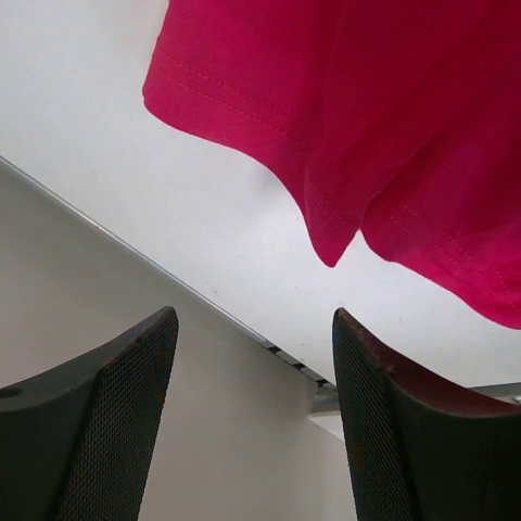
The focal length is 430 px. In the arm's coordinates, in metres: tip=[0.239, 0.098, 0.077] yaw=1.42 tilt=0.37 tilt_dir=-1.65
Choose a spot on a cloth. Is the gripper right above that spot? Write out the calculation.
Cloth: at (444, 129)
Where the gripper would land: (311, 190)
Error right in the picture: about 0.044 m
Error up in the picture: about 0.053 m
Picture right, in the arm's axes = (cos(yaw), sin(yaw)) = (cos(1.42), sin(1.42)) = (0.150, 0.989)
Picture up, in the arm's axes = (-sin(yaw), cos(yaw)) = (-0.989, 0.150)
Move = error right * picture right + error up * picture up = 0.044 * (0.150, 0.989) + 0.053 * (-0.989, 0.150) = (-0.046, 0.051) m
Target = tip + move = (0.239, 0.098) + (-0.046, 0.051) = (0.193, 0.149) m
Length of the move = sqrt((-0.046)^2 + 0.051^2) = 0.069 m
Lined up (within 0.02 m)? 0.069 >= 0.02, so no
